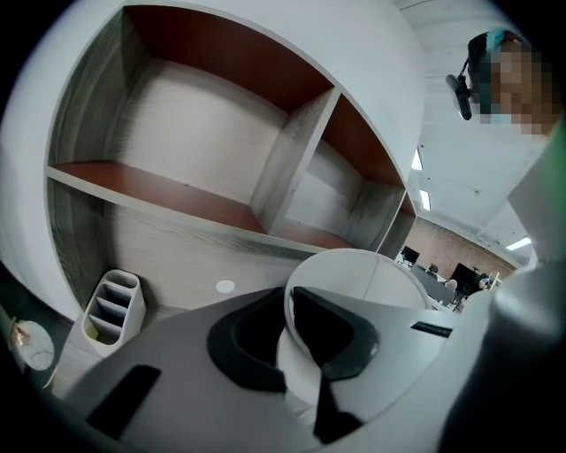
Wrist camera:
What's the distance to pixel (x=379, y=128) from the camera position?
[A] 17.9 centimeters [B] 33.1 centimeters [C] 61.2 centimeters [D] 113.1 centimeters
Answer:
[B]
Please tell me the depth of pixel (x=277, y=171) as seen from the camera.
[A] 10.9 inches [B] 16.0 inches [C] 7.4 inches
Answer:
[C]
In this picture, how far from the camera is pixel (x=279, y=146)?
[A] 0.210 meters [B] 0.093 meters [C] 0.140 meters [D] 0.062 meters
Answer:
[A]
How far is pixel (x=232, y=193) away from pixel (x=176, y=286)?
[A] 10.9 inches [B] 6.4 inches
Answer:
[A]
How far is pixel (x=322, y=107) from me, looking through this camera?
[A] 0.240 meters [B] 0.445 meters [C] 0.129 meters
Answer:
[C]
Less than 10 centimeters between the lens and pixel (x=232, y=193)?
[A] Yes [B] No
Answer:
[B]
